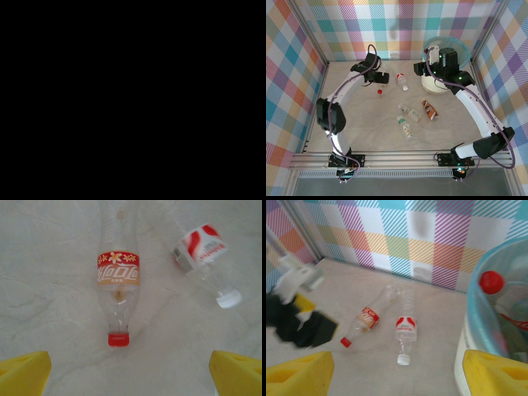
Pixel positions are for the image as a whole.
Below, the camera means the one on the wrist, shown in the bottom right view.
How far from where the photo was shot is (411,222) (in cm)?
47.1

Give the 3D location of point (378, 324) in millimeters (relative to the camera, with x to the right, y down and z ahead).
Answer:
(-53, 83, 526)

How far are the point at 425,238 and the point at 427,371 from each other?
0.381 meters

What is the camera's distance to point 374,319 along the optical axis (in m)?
0.485

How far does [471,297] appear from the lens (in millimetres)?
186

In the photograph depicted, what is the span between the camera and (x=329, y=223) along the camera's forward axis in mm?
639

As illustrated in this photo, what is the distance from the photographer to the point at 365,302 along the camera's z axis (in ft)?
1.943

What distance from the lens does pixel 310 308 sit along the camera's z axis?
1.214 feet

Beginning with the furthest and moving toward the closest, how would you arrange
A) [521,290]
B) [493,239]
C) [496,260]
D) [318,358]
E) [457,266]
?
[457,266]
[493,239]
[521,290]
[496,260]
[318,358]

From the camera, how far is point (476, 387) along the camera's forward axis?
0.079 m

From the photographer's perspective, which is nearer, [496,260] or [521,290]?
[496,260]

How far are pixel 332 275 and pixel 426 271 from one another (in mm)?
412

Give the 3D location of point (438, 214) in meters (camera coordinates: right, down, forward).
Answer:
(0.114, -0.219, 0.417)

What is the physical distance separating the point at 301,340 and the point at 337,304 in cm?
35.5

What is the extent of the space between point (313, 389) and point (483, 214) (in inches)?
17.70

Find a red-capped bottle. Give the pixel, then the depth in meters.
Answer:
(491, 281), 0.213 meters

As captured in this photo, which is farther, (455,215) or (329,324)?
(455,215)

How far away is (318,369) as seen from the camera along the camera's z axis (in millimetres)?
78
